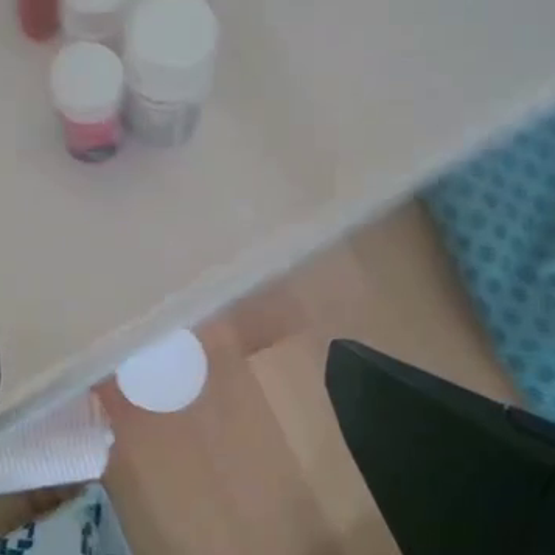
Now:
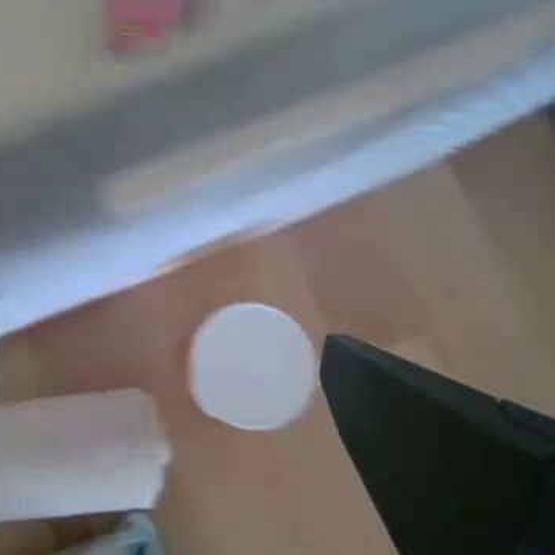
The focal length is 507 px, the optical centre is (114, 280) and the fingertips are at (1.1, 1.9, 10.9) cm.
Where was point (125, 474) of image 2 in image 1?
[79, 454]
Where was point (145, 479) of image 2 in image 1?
[95, 458]
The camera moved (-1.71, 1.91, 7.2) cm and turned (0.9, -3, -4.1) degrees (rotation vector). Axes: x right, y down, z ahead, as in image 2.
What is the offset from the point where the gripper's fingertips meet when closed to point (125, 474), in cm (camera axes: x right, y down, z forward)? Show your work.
Match in image 1: (79, 454)
Lens distortion: small
With the camera's turn undone = (79, 454) rotated by (-0.9, 3, 4.1) degrees = (93, 460)
Disparity in x = 93 − 125 = -32 px
Pixels from centre = 93 − 114 = -21 px
Depth = (focal length × move right − pixels from centre × move ahead) ÷ disparity = (507 × (-1.71) − (-21) × 7.2) ÷ (-32) = (-866.97 − (-151.2)) ÷ (-32) = -715.77 ÷ (-32) = 22.4 cm
Right of the camera = (x − centre x) × depth ÷ focal length = (125 − 114) × 22.4 ÷ 507 = 0.5 cm
Down from the camera = (y − centre y) × depth ÷ focal length = (474 − 280) × 22.4 ÷ 507 = 8.6 cm
From the fingertips = (right, down, depth) − fingertips = (0.5, 8.6, 22.4) − (1.1, 1.9, 10.9) = (-0.6, 6.7, 11.5) cm
If I closed now, would that point be between the fingertips? no
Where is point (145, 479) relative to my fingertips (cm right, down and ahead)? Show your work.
Match in image 1: (95, 458)
Lens distortion: small
With the camera's turn undone = (95, 458) rotated by (-0.9, 3, 4.1) degrees = (108, 466)
Disparity in x = 108 − 145 = -37 px
Pixels from centre = 108 − 114 = -6 px
Depth = (focal length × move right − pixels from centre × move ahead) ÷ disparity = (507 × (-1.71) − (-6) × 7.2) ÷ (-37) = (-866.97 − (-43.2)) ÷ (-37) = -823.77 ÷ (-37) = 22.3 cm
Right of the camera = (x − centre x) × depth ÷ focal length = (145 − 114) × 22.3 ÷ 507 = 1.4 cm
Down from the camera = (y − centre y) × depth ÷ focal length = (479 − 280) × 22.3 ÷ 507 = 8.8 cm
From the fingertips = (right, down, depth) − fingertips = (1.4, 8.8, 22.3) − (1.1, 1.9, 10.9) = (0.3, 6.9, 11.4) cm
If I closed now, would that point be between the fingertips? no
